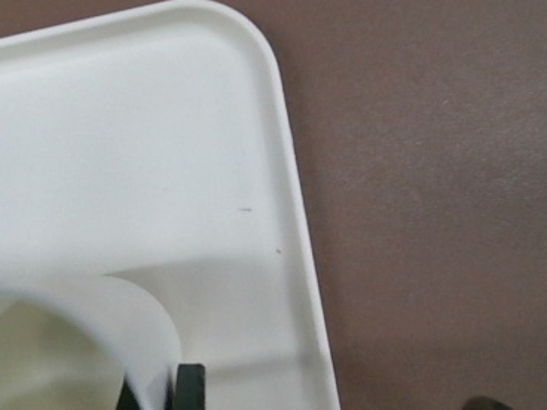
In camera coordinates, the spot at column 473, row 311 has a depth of 8.2 in.
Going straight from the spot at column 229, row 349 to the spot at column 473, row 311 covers 3.3 in.
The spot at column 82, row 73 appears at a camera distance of 8.2 in.
